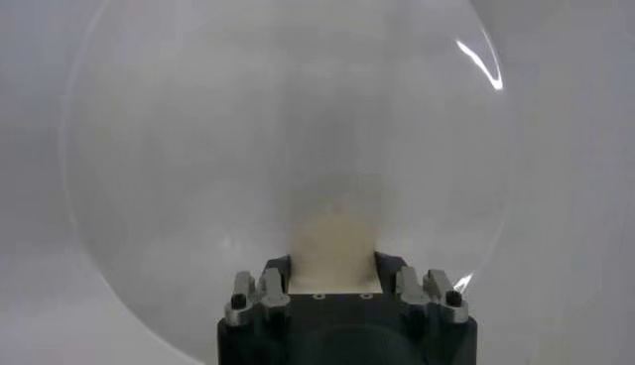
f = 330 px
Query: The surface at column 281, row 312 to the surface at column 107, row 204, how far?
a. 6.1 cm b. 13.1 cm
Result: b
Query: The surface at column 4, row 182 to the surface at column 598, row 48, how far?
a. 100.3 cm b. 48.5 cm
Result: b
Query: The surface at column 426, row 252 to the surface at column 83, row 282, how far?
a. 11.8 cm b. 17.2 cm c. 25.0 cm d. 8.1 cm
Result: c
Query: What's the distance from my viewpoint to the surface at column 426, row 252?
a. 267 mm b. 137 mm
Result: a
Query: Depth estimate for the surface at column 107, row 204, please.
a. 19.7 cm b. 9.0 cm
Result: a
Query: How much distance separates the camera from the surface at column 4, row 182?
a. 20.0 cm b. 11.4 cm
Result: a
